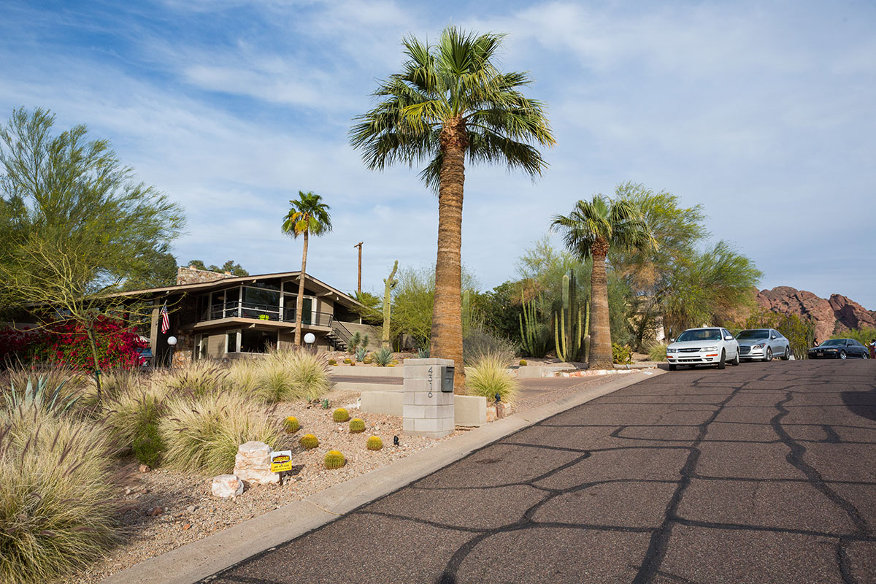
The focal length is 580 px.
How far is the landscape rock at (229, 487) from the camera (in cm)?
672.7
